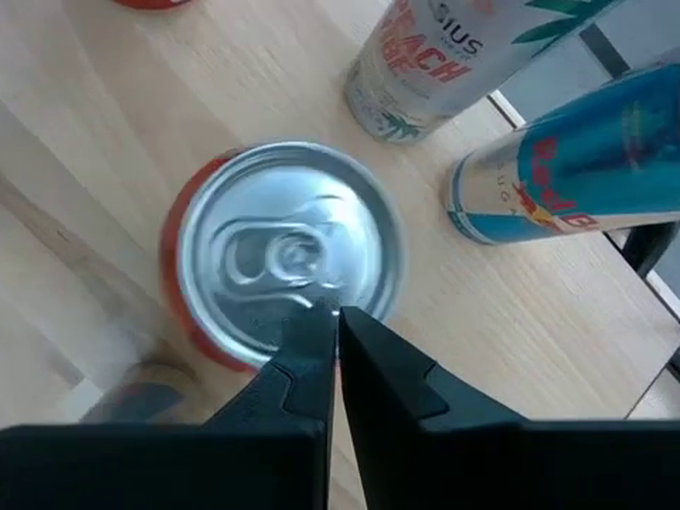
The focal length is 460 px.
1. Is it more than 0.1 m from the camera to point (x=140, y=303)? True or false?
true
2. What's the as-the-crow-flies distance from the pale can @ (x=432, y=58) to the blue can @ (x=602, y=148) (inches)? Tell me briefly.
The blue can @ (x=602, y=148) lies at a distance from the pale can @ (x=432, y=58) of about 2.5 in.
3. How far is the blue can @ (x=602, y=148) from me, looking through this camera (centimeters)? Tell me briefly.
Along the camera's viewing axis, the blue can @ (x=602, y=148) is 15.4 cm out.
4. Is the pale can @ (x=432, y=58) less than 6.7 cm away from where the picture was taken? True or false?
false
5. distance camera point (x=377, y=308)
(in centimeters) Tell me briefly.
Point (x=377, y=308) sits 12.9 cm from the camera.
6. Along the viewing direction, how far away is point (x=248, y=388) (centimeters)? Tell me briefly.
Point (x=248, y=388) sits 6.6 cm from the camera.
